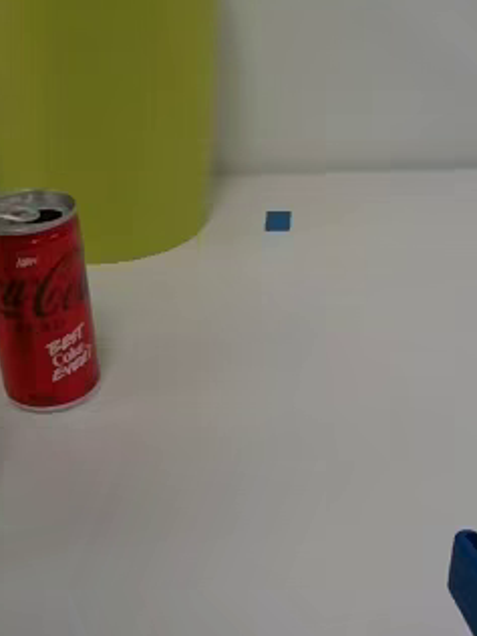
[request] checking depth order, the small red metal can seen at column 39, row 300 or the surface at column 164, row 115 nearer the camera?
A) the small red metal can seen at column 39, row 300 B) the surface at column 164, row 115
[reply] A) the small red metal can seen at column 39, row 300
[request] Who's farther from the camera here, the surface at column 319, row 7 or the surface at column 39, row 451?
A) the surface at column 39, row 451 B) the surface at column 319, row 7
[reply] B) the surface at column 319, row 7
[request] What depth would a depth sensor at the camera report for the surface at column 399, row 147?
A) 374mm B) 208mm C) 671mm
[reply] C) 671mm
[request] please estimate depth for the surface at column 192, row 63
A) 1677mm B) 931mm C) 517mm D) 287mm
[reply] C) 517mm
